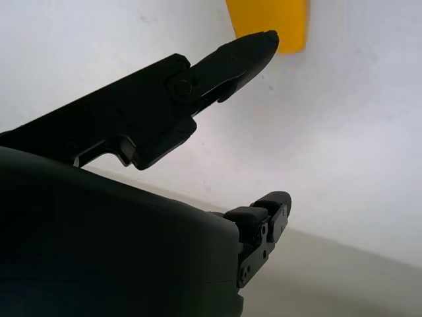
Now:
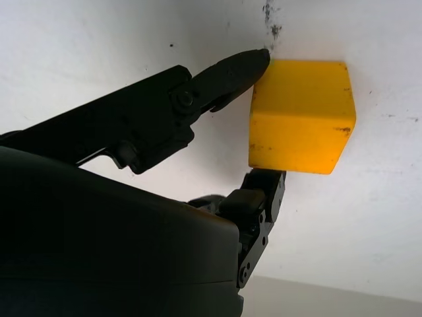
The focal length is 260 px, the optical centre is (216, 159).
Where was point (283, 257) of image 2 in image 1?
[244, 184]
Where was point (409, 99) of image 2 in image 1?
[372, 32]
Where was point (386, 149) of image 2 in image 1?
[347, 79]
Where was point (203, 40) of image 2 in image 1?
out of view
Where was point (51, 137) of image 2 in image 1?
on the gripper
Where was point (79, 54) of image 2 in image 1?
out of view
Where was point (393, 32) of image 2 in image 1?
out of view
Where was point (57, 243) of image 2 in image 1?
on the gripper
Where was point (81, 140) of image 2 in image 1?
on the gripper
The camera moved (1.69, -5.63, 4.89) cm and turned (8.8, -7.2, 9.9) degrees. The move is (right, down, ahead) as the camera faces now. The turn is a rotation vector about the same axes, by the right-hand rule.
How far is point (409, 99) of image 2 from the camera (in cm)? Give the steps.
Match in image 1: (372, 32)
Lens distortion: small
Without the rotation = (372, 32) rotated by (-8.8, 7.2, -9.9) degrees = (385, 43)
Shift in y = 43 - 99 = -56 px
Pixels from centre = 43 - 159 = -116 px
Depth = (focal length * move down - pixels from centre * move ahead) / shift = (260 * (-5.63) - (-116) * 4.89) / (-56) = (-1463.8 - (-567.24)) / (-56) = -896.56 / (-56) = 16.0 cm
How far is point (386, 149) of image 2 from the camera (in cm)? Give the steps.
Match in image 1: (347, 79)
Lens distortion: small
Without the rotation = (347, 79) rotated by (-8.8, 7.2, -9.9) degrees = (371, 92)
Shift in y = 92 - 149 = -57 px
Pixels from centre = 92 - 159 = -67 px
Depth = (focal length * move down - pixels from centre * move ahead) / shift = (260 * (-5.63) - (-67) * 4.89) / (-57) = (-1463.8 - (-327.63)) / (-57) = -1136.17 / (-57) = 19.9 cm
